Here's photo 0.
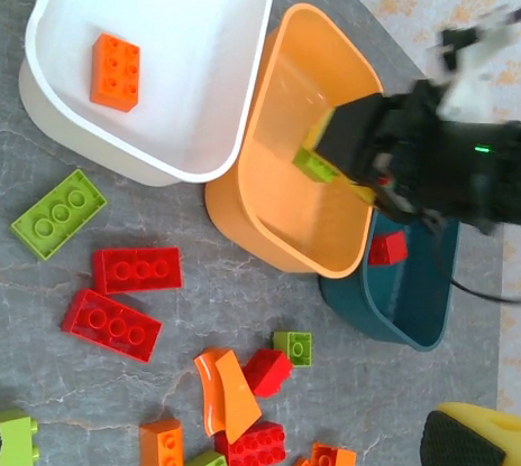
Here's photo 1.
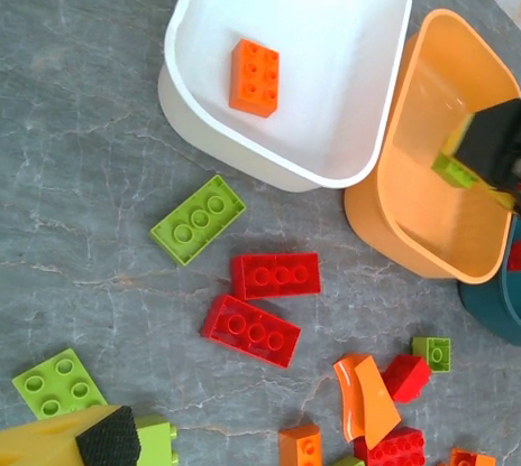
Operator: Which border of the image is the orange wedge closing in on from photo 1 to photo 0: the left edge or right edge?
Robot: left edge
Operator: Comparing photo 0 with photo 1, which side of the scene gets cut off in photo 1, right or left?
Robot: right
